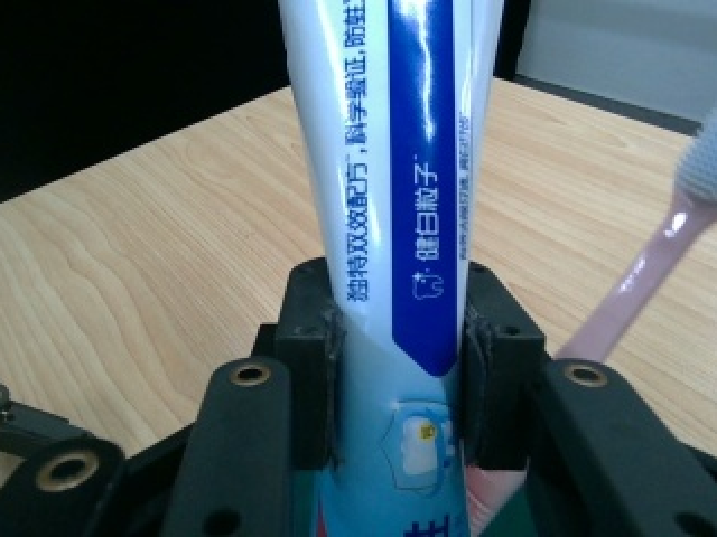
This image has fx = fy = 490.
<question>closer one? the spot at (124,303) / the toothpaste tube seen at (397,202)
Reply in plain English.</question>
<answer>The toothpaste tube seen at (397,202), it seems.</answer>
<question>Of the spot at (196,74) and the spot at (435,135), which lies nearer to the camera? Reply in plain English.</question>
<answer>The spot at (435,135) sits closer.</answer>
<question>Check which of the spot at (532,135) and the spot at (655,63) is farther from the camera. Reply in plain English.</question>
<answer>The spot at (655,63) lies farther out.</answer>
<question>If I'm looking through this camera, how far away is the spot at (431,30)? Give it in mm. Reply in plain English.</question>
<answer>71 mm from the camera.</answer>
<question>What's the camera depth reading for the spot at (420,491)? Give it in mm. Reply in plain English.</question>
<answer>74 mm, roughly.</answer>
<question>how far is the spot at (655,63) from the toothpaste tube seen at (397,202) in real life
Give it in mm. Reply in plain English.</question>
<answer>About 1534 mm apart.</answer>
